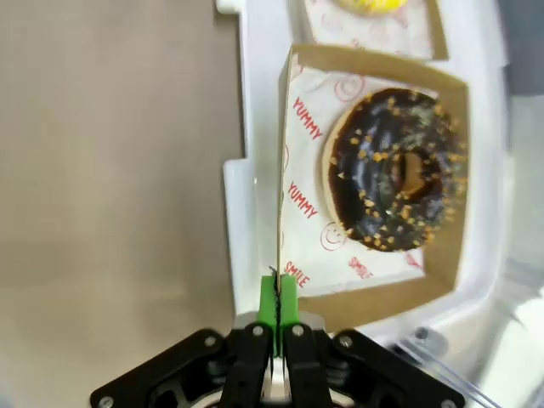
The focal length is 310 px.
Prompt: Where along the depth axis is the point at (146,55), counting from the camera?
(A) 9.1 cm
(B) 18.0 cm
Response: B

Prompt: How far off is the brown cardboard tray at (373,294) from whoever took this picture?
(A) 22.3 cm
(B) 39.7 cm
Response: A

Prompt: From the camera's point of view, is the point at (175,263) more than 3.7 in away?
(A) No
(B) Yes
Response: B

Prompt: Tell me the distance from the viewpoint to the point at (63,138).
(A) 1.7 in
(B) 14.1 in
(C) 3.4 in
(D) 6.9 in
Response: D

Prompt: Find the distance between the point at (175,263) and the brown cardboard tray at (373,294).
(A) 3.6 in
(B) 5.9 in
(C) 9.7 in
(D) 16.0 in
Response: B

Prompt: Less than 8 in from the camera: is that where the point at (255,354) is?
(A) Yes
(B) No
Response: A

